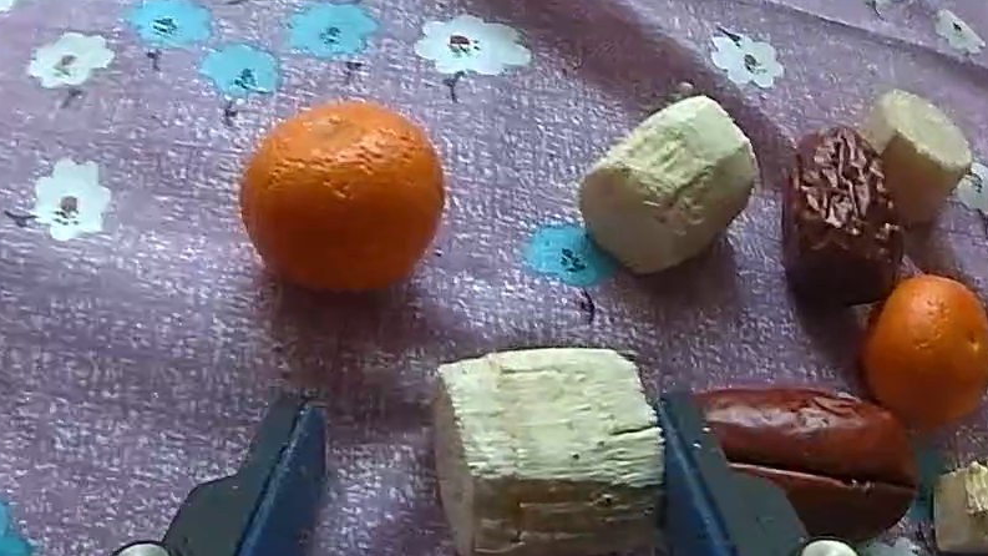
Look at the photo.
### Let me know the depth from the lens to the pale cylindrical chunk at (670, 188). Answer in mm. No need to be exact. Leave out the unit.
146

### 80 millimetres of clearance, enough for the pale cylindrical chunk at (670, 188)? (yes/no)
Yes

